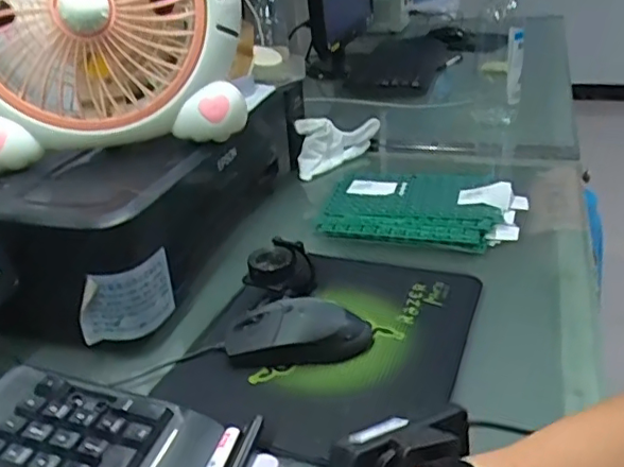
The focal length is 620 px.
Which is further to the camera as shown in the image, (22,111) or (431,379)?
(22,111)

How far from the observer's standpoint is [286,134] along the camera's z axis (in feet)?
2.600

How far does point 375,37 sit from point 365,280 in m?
1.319

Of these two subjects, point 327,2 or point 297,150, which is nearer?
point 297,150

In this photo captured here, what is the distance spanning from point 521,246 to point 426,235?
0.320 feet

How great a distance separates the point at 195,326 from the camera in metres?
0.574

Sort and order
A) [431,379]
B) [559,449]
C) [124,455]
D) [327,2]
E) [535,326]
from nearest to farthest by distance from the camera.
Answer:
[559,449]
[124,455]
[431,379]
[535,326]
[327,2]

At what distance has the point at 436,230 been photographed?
0.635 m

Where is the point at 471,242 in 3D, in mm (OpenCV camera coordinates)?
(160, 9, 621)

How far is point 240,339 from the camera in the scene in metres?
0.479

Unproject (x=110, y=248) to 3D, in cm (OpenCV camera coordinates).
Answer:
(-15.5, 1.2, 47.6)

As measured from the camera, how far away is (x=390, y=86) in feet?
3.972

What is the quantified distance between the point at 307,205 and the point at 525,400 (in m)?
0.493

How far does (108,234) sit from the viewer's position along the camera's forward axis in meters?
0.467

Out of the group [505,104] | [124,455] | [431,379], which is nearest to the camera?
[124,455]

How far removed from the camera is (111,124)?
553 millimetres

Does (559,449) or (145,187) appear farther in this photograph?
(145,187)

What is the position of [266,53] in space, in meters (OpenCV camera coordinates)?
(-0.061, -0.242, 0.833)

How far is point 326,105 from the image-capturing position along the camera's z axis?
4.474 feet

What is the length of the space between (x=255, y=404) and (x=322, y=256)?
225 millimetres

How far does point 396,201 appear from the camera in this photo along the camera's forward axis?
692 mm

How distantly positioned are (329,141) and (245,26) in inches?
7.63

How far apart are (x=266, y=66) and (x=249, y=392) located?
51.5cm
